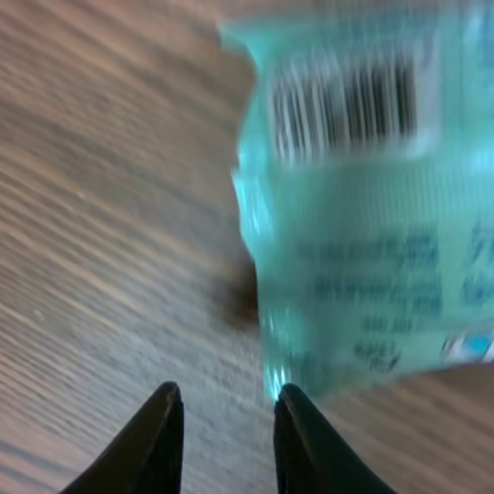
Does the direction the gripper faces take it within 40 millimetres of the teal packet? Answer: No.
